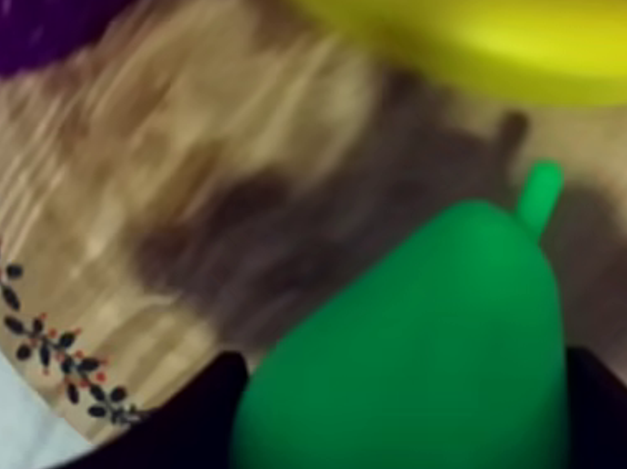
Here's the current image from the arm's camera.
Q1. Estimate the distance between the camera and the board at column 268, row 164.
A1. 17.4 cm

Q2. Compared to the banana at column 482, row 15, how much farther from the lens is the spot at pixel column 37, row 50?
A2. 3.2 cm

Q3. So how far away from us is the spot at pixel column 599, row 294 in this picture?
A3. 16.2 cm

